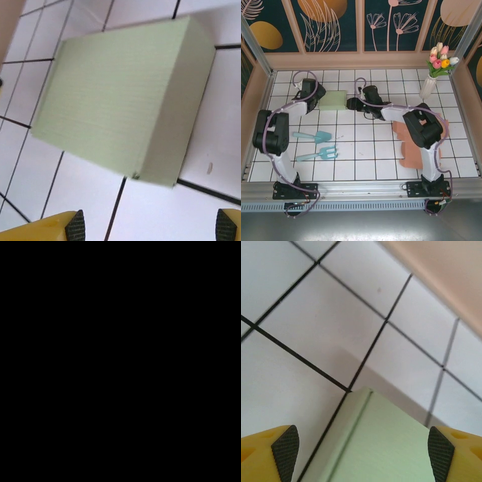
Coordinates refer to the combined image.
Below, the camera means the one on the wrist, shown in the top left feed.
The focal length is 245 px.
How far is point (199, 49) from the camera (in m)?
0.160
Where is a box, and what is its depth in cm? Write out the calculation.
Position in the image: (114, 106)
Edges: (100, 165), (143, 24)
Size in the image = √((143 − 100)² + (165 − 24)²) = 147 px
True size ≈ 10.2 cm
Distance = focal length × true size / size in the image = 245 × 10.2 / 147 = 17.0 cm
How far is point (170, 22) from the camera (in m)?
0.155
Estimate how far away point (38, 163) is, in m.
0.292
